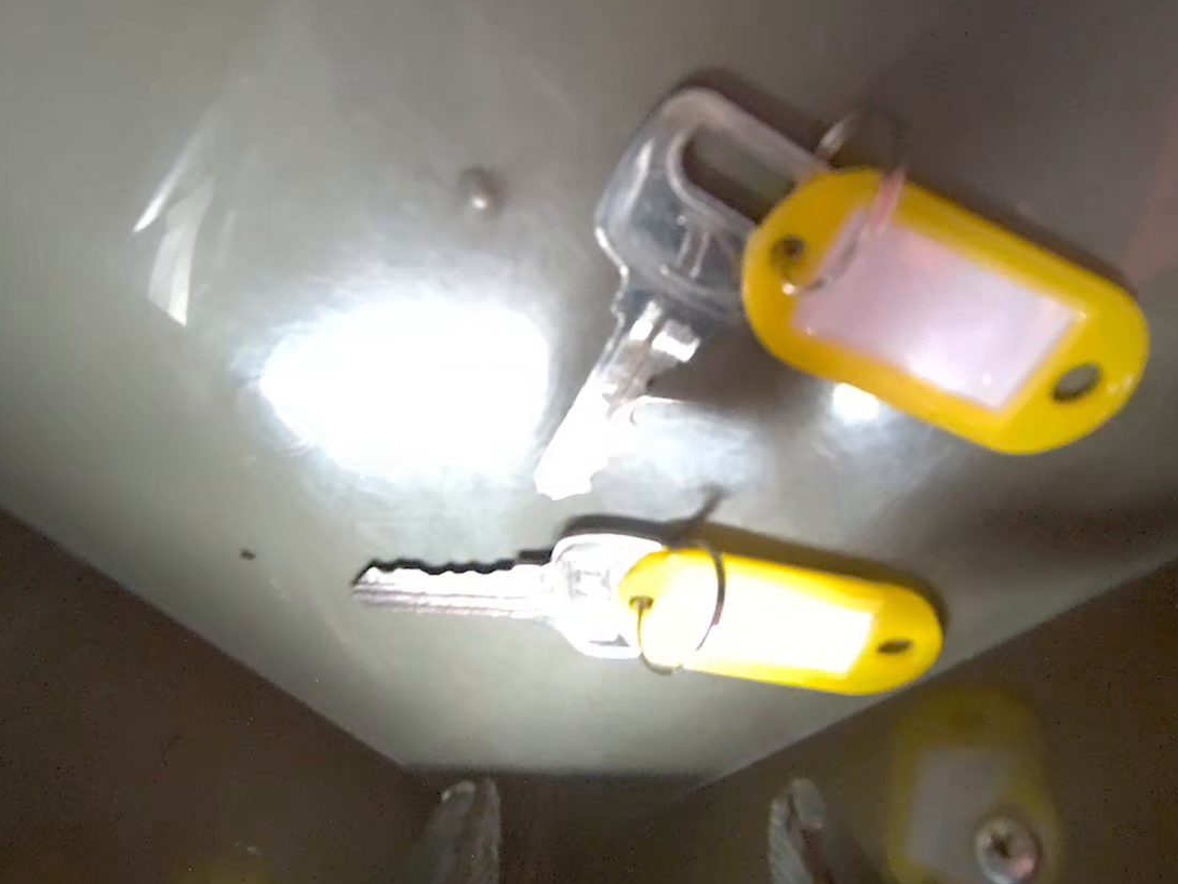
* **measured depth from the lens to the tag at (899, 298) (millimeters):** 81
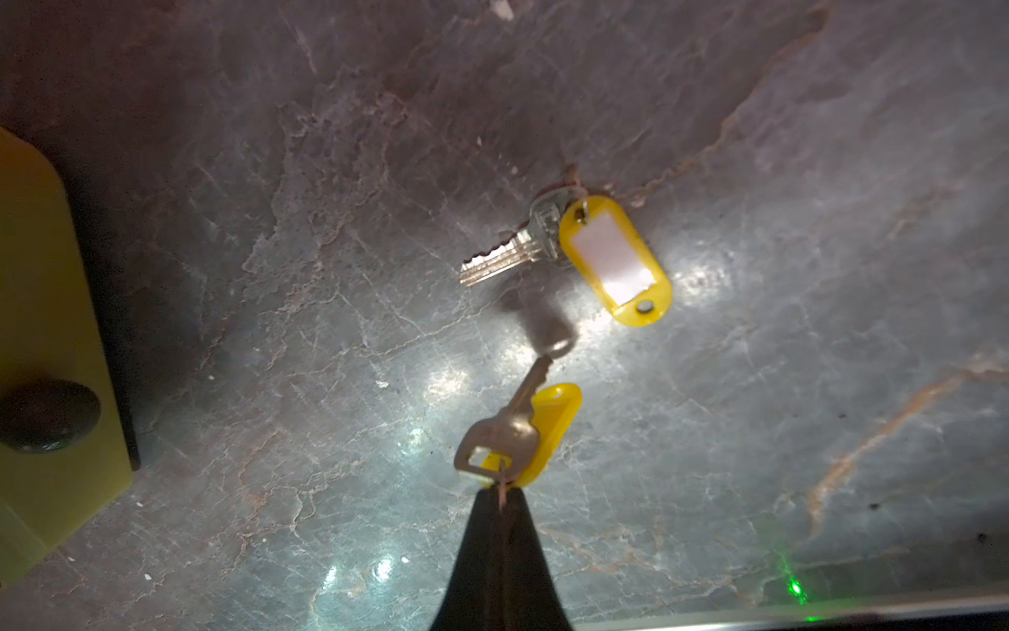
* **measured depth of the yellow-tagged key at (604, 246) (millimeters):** 116
